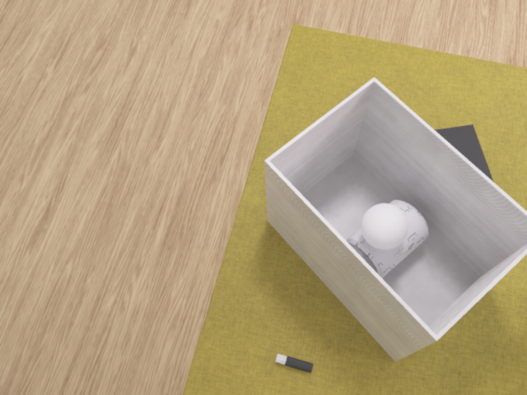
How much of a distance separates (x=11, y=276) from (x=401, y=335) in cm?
149.0

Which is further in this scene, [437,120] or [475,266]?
[437,120]

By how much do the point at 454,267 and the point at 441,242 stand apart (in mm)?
45

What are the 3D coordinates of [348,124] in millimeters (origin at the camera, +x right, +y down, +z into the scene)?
(129, -110, 791)

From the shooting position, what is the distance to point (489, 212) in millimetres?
703

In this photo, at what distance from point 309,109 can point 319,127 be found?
0.26m

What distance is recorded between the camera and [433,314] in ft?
2.67

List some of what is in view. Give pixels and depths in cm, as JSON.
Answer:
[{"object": "plug", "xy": [295, 363], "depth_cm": 78.0}]

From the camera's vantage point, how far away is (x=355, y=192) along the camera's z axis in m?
0.90

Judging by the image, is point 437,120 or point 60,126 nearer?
point 437,120

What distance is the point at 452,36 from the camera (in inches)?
83.37

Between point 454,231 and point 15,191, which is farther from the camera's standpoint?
point 15,191

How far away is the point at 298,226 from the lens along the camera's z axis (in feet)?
2.46

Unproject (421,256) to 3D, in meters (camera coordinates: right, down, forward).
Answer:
(0.256, 0.096, 0.850)

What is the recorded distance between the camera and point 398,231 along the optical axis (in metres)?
0.72

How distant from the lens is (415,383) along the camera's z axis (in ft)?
2.55

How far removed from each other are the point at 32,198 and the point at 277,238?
4.310ft

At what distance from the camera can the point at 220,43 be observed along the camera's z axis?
6.983ft
